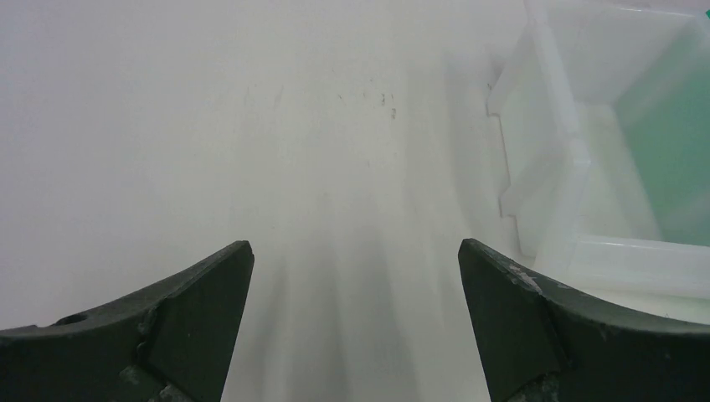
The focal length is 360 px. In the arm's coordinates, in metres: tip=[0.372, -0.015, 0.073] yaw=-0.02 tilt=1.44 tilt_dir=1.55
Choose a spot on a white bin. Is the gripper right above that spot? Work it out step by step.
White bin: pixel (599, 98)
Where the gripper would land: (351, 296)
Offset right in the image ≈ 0.200 m
Offset up in the image ≈ 0.163 m
Image right, in the arm's axes = (cos(yaw), sin(yaw)) = (cos(-0.02), sin(-0.02)) = (1.000, -0.020)
Image up, in the arm's axes = (-sin(yaw), cos(yaw)) = (0.020, 1.000)
Move = offset right × image right + offset up × image up = 0.200 × (1.000, -0.020) + 0.163 × (0.020, 1.000) = (0.203, 0.159) m
Target = tip + move = (0.372, -0.015) + (0.203, 0.159) = (0.575, 0.144) m
Length of the move = √(0.203² + 0.159²) = 0.258 m
Lined up (within 0.02 m)? 0.258 ≥ 0.02, so no
